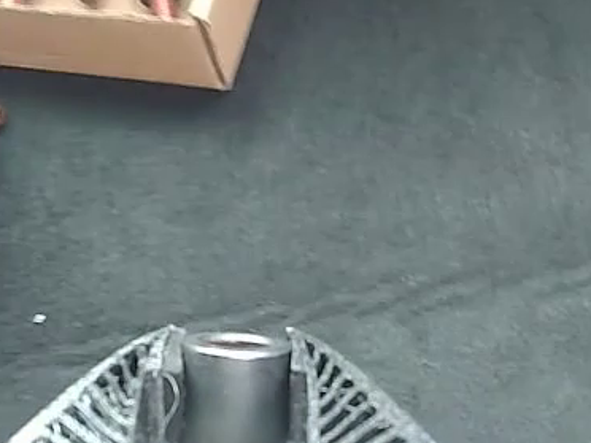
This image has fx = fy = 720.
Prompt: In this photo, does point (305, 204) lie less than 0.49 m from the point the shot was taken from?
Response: Yes

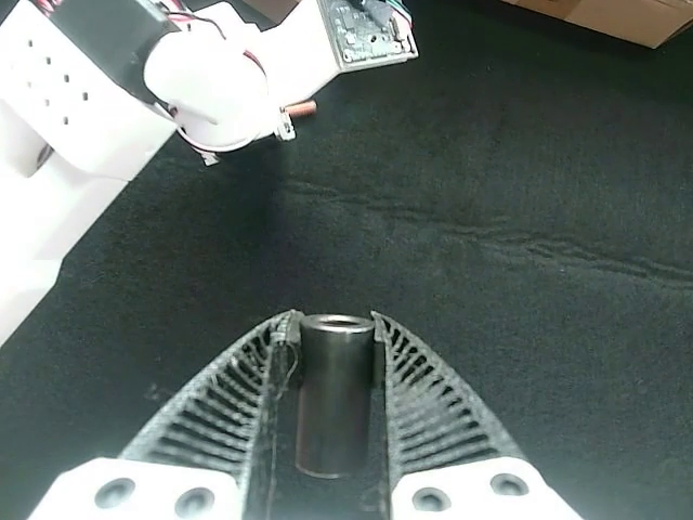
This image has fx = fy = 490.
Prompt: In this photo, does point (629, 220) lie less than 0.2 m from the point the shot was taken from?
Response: No

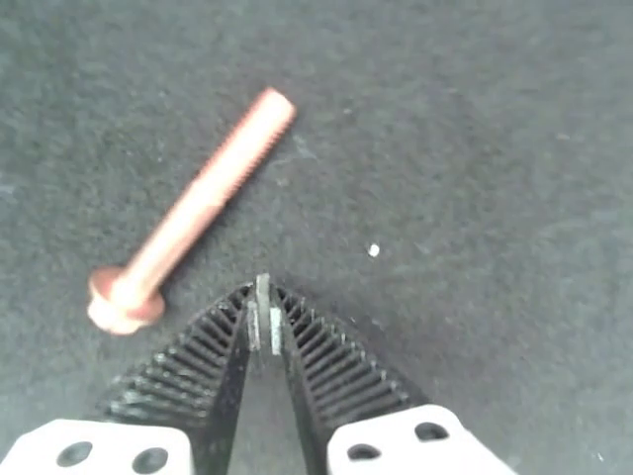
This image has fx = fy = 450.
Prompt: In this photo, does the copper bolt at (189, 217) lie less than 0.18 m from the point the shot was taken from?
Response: Yes

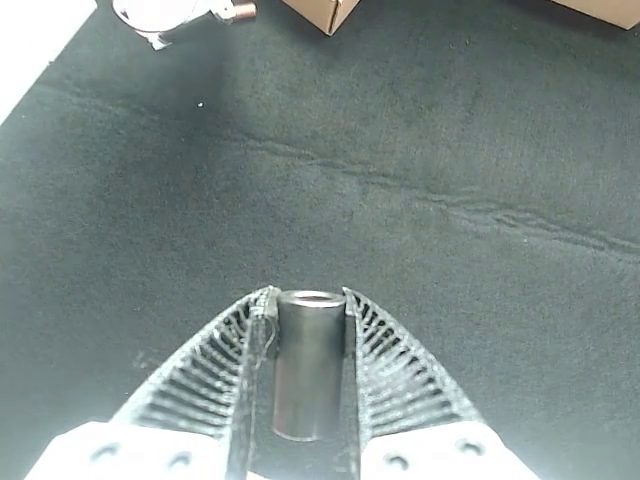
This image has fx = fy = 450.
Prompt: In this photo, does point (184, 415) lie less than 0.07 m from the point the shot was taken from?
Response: No

